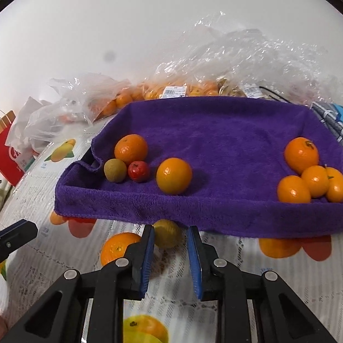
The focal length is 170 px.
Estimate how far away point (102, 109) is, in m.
0.30
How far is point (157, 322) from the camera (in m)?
0.10
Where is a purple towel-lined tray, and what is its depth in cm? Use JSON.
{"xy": [221, 217], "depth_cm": 11.8}
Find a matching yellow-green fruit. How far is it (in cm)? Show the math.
Pixel: (114, 170)
Edges: (115, 158), (115, 182)
Span in the image = 182 − 158 = 24 px
Physical span ≈ 2.7 cm
Depth = focal length × physical span / span in the image = 170 × 2.7 / 24 = 19.1 cm
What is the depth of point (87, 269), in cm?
13.2
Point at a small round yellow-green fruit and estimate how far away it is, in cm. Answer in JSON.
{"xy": [167, 237], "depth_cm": 12.3}
